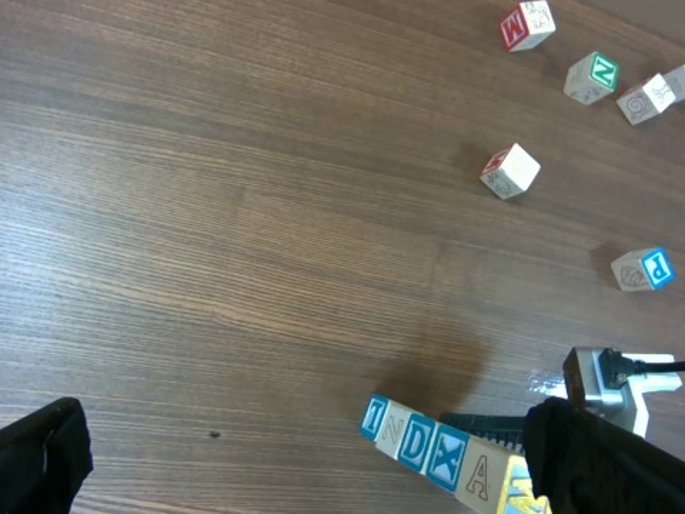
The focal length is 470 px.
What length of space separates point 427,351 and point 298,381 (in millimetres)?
105

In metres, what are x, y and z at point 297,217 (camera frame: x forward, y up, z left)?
(0.348, 0.029, 0.034)

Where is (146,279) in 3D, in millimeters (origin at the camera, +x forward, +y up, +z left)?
(308, -15, 134)

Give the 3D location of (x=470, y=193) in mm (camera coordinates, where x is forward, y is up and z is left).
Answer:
(400, 54, -108)

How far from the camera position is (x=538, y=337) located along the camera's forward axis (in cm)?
40.2

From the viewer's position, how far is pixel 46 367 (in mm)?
281

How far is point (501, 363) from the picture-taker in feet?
1.27

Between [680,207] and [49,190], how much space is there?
561 millimetres

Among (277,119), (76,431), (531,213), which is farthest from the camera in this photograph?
(531,213)

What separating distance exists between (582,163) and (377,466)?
0.33 meters

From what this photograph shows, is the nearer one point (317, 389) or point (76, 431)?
point (76, 431)

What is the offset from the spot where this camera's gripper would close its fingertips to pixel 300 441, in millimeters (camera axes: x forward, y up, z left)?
(231, -97, 23)

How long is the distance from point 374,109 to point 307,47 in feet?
0.24

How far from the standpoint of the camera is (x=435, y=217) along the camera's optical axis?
387 mm

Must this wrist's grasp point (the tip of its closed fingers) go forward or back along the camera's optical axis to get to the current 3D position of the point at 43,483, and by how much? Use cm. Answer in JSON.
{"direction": "back", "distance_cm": 1.7}

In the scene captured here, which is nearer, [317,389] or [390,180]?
[317,389]

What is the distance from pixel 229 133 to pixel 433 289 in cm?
19.9

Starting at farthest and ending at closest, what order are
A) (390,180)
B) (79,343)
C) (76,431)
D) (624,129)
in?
(624,129) → (390,180) → (79,343) → (76,431)

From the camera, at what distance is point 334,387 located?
1.113ft

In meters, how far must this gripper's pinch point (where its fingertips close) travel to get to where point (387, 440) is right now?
0.23

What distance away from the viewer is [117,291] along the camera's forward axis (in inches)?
11.84

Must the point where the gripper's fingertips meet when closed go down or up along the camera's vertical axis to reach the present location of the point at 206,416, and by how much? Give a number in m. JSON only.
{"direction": "down", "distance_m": 0.074}

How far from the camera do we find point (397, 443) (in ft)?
0.95

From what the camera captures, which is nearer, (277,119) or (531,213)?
(277,119)

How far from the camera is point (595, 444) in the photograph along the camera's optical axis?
0.261 feet

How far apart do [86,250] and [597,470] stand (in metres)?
0.31

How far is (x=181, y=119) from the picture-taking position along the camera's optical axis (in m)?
0.33
